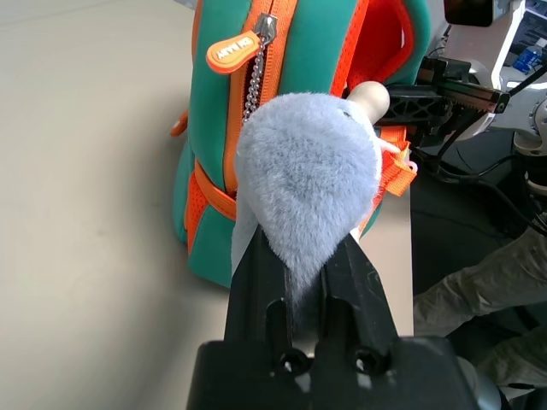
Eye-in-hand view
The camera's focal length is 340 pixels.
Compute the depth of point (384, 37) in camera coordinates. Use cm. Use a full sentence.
Point (384, 37) sits 21.6 centimetres from the camera.
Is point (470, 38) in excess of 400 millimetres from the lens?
No.
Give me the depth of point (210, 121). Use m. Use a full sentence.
Looking through the camera, point (210, 121) is about 0.182 metres away.
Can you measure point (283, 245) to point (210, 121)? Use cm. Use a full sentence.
Measured point to point, point (283, 245) and point (210, 121) are 10.8 centimetres apart.
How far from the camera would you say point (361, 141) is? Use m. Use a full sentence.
Relative to the camera, point (361, 141) sits at a depth of 0.109 metres.
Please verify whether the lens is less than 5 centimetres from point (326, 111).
No.
